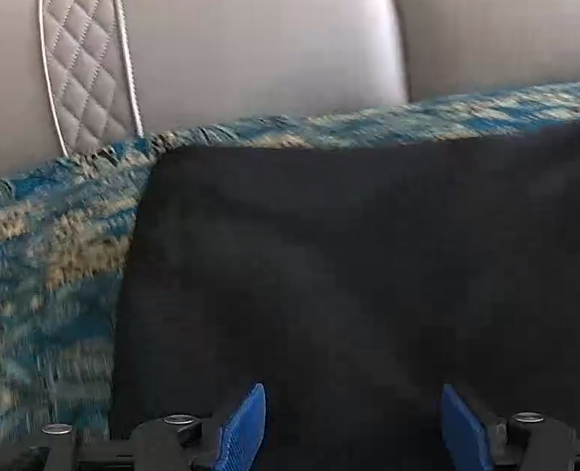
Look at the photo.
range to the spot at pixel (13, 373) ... 217mm.
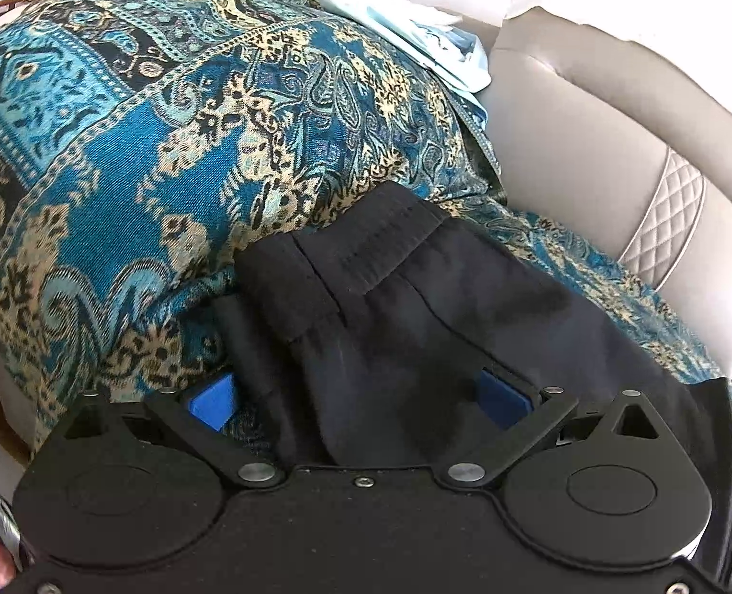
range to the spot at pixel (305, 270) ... 159mm.
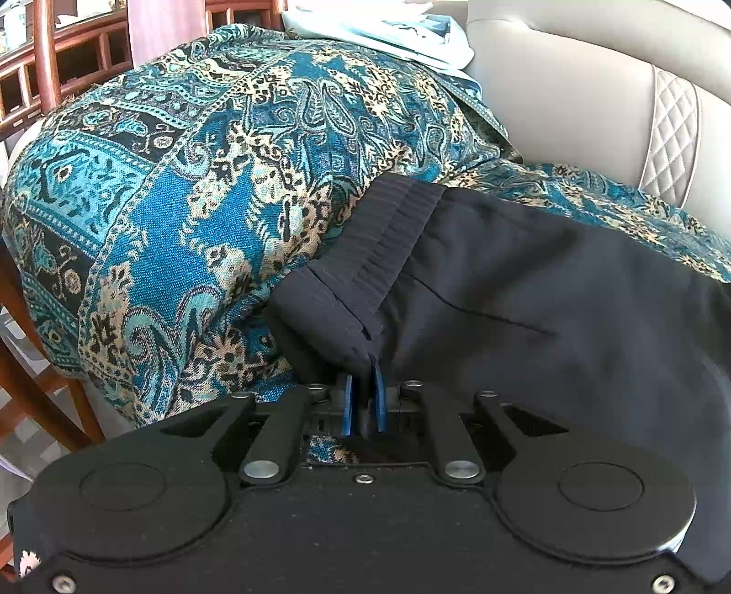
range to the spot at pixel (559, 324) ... 161mm.
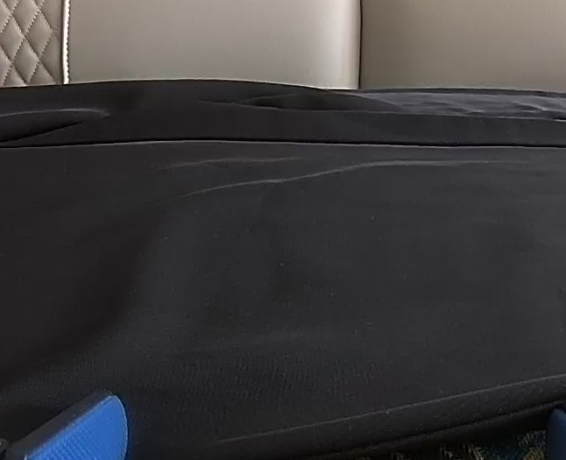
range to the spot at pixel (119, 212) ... 247mm.
